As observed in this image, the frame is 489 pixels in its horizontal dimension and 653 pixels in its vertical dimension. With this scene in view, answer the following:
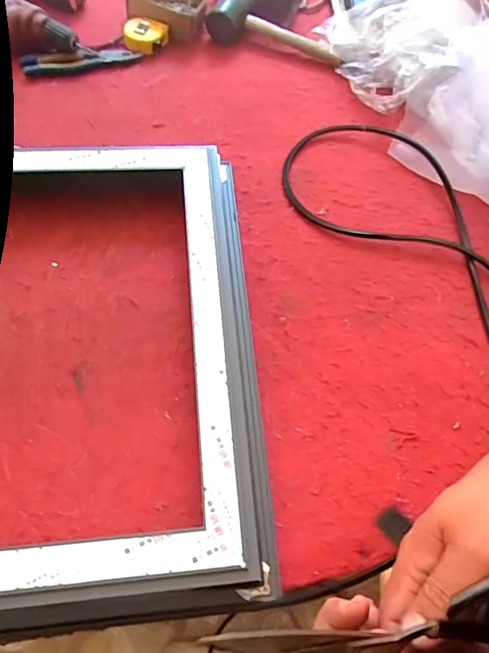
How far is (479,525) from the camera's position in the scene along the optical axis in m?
0.295

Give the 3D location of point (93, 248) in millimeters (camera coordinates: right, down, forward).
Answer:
(-203, -105, 665)

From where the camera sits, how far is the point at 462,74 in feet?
2.579

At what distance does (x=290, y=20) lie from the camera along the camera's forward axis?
3.211 ft

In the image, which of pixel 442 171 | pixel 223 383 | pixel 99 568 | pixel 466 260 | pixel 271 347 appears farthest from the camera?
pixel 442 171

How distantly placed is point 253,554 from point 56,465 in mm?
229

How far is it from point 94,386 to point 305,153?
480mm

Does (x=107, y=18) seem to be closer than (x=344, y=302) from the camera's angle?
No

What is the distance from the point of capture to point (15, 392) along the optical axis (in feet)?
1.863

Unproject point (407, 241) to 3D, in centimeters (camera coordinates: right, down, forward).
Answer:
(22.7, -11.8, 68.9)

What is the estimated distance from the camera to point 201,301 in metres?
0.567

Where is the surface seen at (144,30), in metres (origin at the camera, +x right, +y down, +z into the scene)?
(-0.176, -0.518, 0.867)

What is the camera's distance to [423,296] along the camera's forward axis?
2.173 feet

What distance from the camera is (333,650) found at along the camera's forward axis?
260mm

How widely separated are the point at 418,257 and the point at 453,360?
15.7 centimetres

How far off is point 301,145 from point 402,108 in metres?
0.186

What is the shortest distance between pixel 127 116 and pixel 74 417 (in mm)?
504

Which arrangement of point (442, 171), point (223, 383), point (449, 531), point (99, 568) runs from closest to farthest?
point (449, 531) < point (99, 568) < point (223, 383) < point (442, 171)

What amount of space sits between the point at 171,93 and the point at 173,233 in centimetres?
30.1

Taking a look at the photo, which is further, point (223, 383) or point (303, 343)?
point (303, 343)

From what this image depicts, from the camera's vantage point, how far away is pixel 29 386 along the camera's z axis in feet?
1.875

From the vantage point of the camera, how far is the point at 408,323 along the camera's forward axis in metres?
0.640

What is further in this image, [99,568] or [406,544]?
[99,568]
